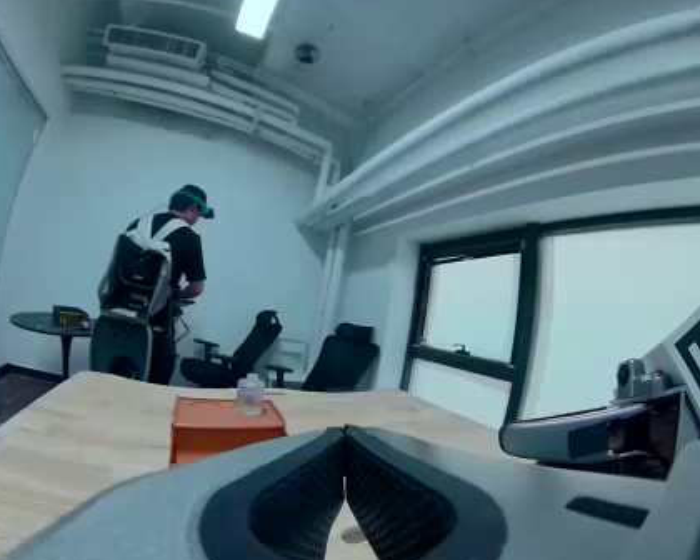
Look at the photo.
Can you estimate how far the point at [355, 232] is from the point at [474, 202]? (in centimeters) about 130.3 centimeters
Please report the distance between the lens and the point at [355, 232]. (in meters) about 2.565 meters
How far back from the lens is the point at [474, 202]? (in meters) about 1.468 meters
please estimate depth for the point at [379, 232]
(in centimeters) about 226.3 centimeters
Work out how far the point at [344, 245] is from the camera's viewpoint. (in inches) about 95.6 inches
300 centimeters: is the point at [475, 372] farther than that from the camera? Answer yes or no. no
